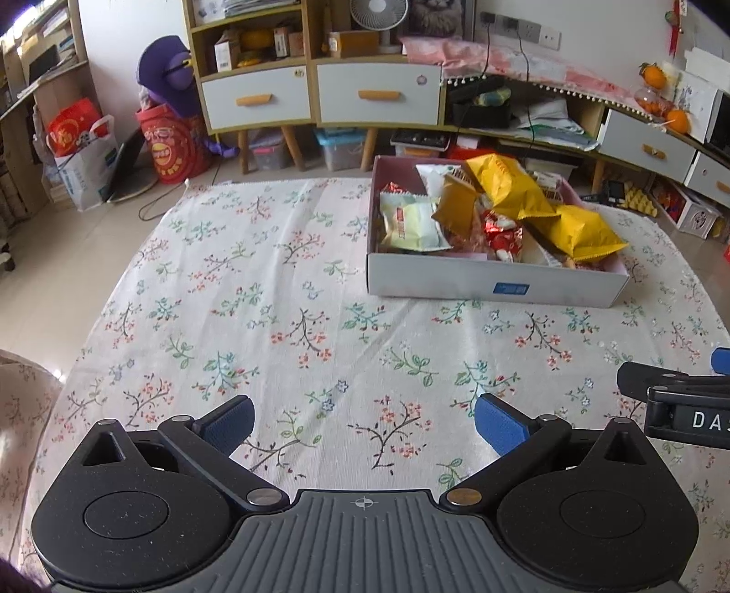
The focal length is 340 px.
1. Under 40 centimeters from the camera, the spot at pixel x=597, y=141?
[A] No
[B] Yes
[A]
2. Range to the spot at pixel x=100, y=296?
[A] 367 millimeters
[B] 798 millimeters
[B]
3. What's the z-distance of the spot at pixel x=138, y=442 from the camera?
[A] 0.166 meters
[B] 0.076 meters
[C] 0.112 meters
[B]
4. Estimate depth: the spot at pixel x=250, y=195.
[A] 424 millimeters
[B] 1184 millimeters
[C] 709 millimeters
[A]
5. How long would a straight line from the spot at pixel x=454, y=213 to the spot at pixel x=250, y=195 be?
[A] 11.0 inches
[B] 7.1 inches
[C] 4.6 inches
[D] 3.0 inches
[A]
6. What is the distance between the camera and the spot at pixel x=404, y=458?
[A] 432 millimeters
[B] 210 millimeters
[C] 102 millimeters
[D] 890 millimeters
[B]
